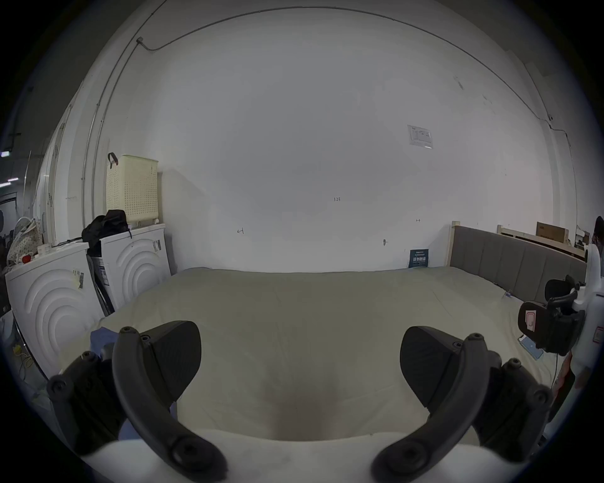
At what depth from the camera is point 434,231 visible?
3.644 feet

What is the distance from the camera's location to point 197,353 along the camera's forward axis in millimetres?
77

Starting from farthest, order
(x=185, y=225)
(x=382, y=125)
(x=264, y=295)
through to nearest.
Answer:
(x=185, y=225), (x=382, y=125), (x=264, y=295)

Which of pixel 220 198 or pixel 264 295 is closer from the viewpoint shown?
pixel 264 295

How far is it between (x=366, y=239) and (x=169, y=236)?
4.862ft

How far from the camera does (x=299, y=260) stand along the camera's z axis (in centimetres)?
116.9

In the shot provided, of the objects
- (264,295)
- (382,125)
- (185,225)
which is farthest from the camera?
(185,225)

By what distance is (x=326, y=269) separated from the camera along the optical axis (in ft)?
3.860

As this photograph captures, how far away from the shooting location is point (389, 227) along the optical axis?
1118 millimetres

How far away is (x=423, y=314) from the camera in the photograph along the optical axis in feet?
1.857

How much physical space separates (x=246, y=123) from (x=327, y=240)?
97.5 cm

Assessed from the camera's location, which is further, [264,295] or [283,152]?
[283,152]

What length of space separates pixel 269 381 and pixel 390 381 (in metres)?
0.298

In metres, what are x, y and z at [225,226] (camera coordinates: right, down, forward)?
(-0.527, -0.108, 1.140)

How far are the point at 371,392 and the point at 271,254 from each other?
3.216ft

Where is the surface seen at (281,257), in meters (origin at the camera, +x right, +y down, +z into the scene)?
(-0.142, 0.097, 1.168)

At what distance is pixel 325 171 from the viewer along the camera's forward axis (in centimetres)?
105.9

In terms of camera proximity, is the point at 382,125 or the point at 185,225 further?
the point at 185,225

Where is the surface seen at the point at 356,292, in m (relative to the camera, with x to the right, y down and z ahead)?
(0.259, 0.243, 0.810)

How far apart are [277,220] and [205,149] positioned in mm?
748

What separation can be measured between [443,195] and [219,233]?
1.682 meters

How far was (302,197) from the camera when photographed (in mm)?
1093

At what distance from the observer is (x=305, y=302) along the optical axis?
2.447ft
